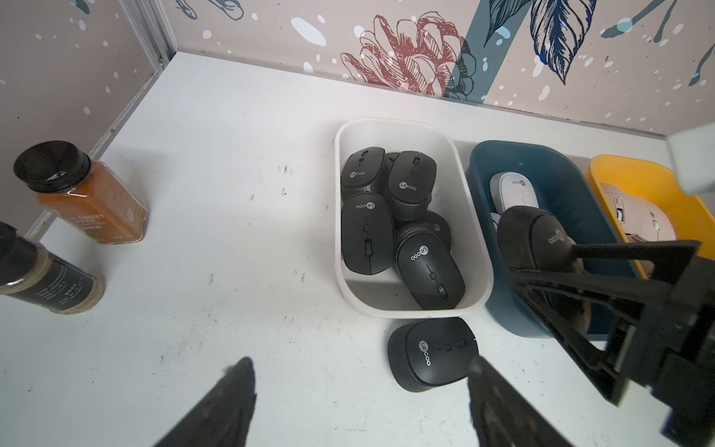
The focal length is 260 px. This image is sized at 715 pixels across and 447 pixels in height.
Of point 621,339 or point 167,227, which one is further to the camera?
point 167,227

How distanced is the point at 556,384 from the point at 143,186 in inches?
21.05

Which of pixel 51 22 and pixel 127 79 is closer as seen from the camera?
pixel 51 22

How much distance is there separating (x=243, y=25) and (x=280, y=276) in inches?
17.27

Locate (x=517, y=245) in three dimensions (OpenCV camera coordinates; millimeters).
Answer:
(118, 15, 191)

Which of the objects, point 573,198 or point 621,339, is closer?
point 621,339

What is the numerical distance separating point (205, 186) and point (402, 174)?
0.843 ft

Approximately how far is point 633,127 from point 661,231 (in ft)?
1.193

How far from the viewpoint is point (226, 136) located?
0.390 m

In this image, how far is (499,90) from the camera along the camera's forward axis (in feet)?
1.746

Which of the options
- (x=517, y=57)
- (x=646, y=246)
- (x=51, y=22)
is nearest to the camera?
(x=646, y=246)

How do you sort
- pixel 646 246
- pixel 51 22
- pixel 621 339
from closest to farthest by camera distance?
pixel 621 339
pixel 646 246
pixel 51 22

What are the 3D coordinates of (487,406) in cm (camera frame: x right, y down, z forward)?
(4.0, 5.4, 8.2)

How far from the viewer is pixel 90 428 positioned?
22.1 centimetres

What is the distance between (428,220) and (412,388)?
0.173m

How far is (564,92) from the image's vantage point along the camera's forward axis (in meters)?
0.527

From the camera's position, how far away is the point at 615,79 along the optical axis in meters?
0.503

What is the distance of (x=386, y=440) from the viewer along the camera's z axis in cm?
24.3

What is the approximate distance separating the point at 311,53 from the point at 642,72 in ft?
2.083

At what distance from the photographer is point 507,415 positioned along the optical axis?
71mm

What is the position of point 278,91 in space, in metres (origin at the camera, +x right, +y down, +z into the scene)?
(-0.138, -0.214, 0.453)

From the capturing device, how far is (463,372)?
258mm

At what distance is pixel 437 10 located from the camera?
434 mm
